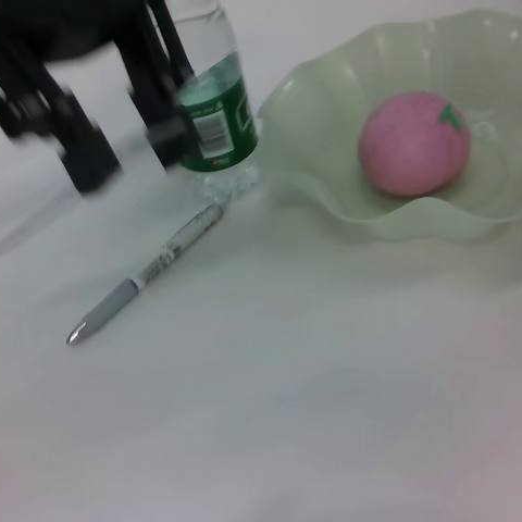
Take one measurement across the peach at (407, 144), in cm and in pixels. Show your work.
True size ≈ 6.4 cm
Opposite edges: (358, 144), (469, 144)
Size in pixels = 469 - 358 = 111 px
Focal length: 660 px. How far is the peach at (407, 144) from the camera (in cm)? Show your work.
Distance = focal length * true size / size in pixels = 660 * 6.4 / 111 = 38.1 cm
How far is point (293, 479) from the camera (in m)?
0.306
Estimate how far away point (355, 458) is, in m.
0.305
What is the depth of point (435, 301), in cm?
35.8
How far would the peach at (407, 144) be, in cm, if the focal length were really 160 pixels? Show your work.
Distance = focal length * true size / size in pixels = 160 * 6.4 / 111 = 9.2 cm
